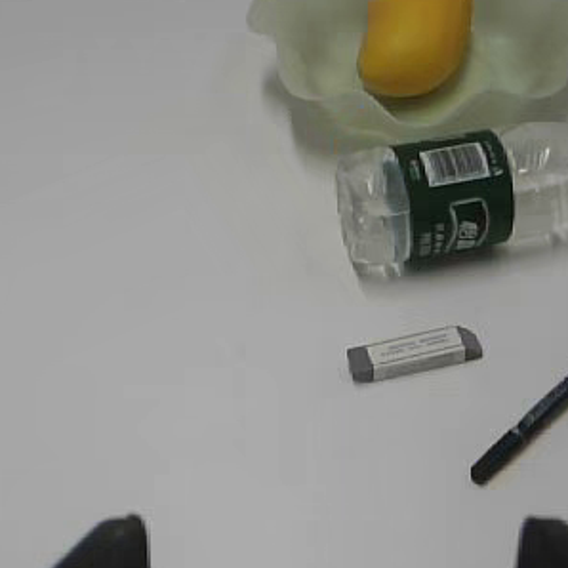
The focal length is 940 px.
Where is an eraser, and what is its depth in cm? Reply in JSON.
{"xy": [441, 347], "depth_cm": 44.3}
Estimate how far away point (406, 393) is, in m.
0.438
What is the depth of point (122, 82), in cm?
61.3
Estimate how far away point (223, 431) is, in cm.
42.8
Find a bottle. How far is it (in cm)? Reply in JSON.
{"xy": [532, 182], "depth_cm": 47.1}
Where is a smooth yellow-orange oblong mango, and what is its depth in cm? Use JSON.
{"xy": [418, 14], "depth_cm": 55.7}
